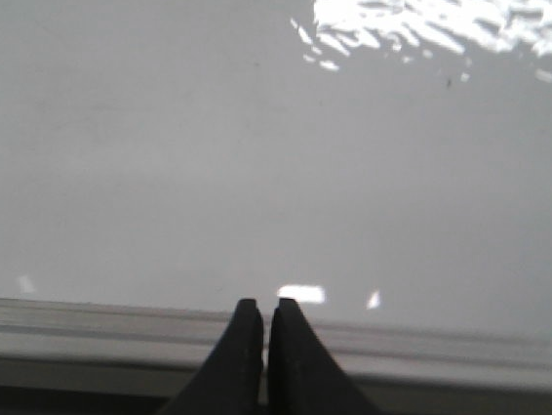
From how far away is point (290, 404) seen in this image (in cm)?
8.3

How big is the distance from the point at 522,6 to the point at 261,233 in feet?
0.473

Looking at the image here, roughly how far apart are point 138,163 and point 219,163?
0.105 ft

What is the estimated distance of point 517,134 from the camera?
0.647 feet

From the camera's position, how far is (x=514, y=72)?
0.199 meters

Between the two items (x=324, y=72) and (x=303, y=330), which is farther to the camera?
(x=324, y=72)

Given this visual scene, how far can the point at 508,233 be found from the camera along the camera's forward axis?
0.634ft

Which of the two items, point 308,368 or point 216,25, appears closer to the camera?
point 308,368

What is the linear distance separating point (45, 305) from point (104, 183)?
50 mm

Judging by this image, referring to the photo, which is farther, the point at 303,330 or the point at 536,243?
the point at 536,243

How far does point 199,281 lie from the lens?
18.6cm

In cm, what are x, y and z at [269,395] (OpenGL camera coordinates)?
(-0.1, -4.3, -11.1)

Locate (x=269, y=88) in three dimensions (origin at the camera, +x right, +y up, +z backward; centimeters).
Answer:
(-0.3, 4.9, -19.6)

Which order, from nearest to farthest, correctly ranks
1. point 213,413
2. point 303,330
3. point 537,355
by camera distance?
point 213,413, point 303,330, point 537,355

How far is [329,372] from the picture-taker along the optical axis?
0.272 feet

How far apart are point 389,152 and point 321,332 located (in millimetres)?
76

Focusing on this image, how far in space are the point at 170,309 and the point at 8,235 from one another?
68mm

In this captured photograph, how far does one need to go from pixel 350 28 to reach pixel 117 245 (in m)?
0.129

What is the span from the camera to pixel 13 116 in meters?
0.191

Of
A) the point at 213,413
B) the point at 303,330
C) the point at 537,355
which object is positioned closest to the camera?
the point at 213,413

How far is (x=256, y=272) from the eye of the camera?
188 millimetres

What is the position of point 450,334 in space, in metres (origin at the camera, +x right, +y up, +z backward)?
(0.066, -0.048, -0.186)

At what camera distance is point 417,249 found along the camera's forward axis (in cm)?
19.1
